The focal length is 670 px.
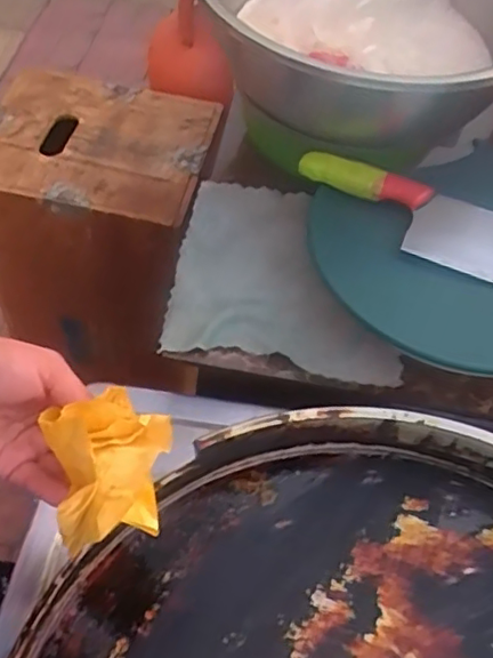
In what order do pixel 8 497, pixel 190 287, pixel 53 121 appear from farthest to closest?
pixel 8 497
pixel 53 121
pixel 190 287

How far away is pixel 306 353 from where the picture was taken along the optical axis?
645mm

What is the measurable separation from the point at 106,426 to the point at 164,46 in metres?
1.103

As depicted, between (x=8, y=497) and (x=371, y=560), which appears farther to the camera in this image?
(x=8, y=497)

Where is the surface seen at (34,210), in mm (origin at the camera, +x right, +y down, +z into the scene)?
(-277, -154, 879)

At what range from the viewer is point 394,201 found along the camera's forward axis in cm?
65.2

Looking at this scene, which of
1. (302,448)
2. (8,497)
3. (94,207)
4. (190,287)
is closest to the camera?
(302,448)

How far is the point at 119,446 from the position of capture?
0.374 metres

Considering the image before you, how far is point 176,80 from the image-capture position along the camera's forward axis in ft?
4.350

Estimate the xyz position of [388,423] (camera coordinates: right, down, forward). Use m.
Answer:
(0.119, 0.079, 0.563)

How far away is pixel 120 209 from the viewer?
842 millimetres

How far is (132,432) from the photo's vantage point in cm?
37.7

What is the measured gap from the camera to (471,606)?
0.519m

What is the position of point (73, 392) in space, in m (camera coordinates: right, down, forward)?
(-0.100, 0.037, 0.385)

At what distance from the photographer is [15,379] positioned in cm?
37.1

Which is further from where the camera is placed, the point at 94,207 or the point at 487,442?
the point at 94,207

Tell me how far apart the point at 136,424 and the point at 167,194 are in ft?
1.762

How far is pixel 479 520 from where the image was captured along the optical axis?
0.563m

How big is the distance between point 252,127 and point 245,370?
291 millimetres

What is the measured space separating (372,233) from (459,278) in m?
0.092

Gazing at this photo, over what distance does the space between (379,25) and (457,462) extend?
43.8 centimetres

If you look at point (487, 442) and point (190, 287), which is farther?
point (190, 287)

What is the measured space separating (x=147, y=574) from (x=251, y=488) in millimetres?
110
